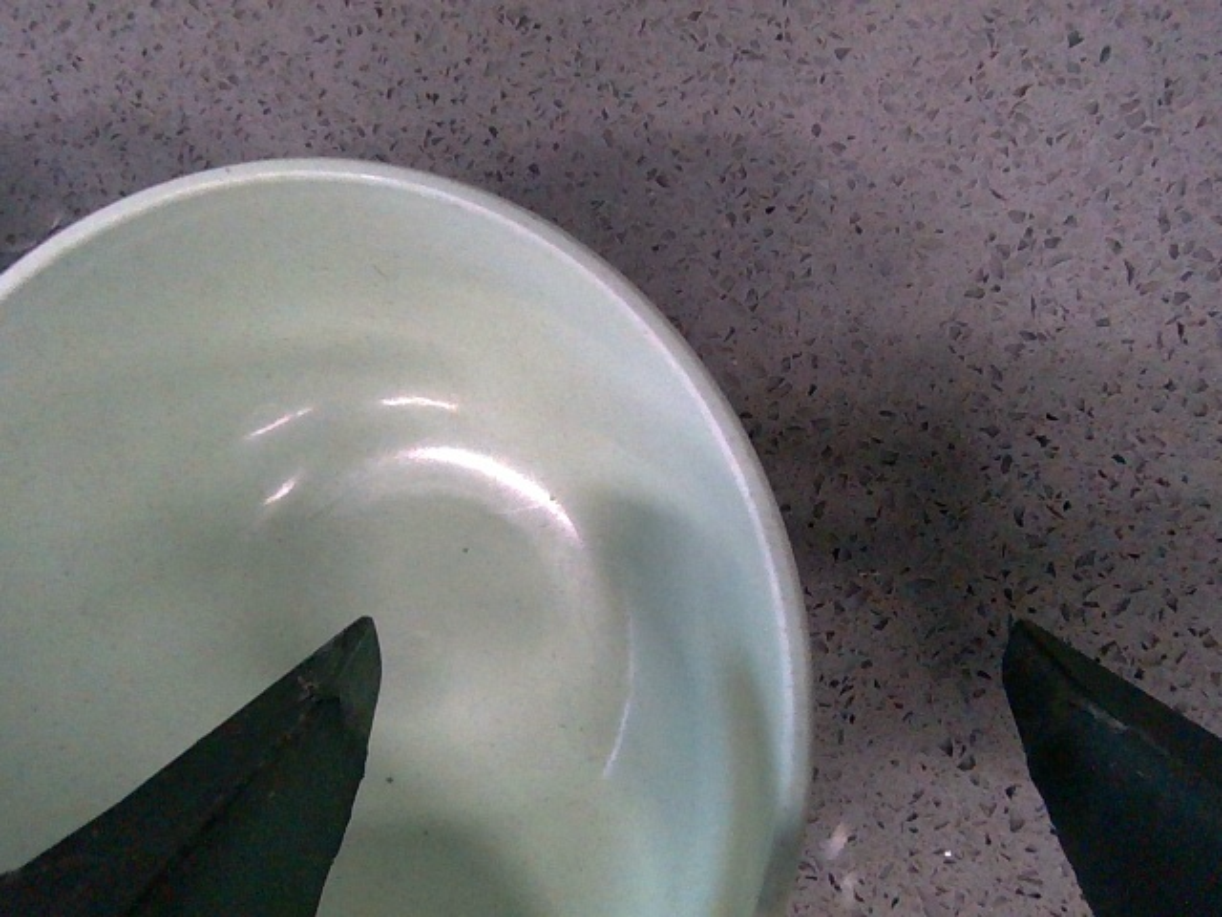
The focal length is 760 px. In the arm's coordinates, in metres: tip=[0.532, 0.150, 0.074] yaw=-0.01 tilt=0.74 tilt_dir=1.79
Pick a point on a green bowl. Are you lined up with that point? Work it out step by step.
Green bowl: pixel (316, 392)
Where the gripper would land if it went straight down: (692, 633)
Gap right in the picture ≈ -0.066 m
Gap up in the picture ≈ 0.041 m
Picture right, in the arm's axes = (cos(yaw), sin(yaw)) = (cos(-0.01), sin(-0.01)) = (1.000, -0.010)
Picture up, in the arm's axes = (-sin(yaw), cos(yaw)) = (0.010, 1.000)
Move = gap right × picture right + gap up × picture up = -0.066 × (1.000, -0.010) + 0.041 × (0.010, 1.000) = (-0.066, 0.042) m
Target = tip + move = (0.532, 0.150) + (-0.066, 0.042) = (0.466, 0.192) m
Distance to move = √((-0.066)² + 0.042²) = 0.078 m
Lined up (within 0.02 m)? 0.078 ≥ 0.02, so no
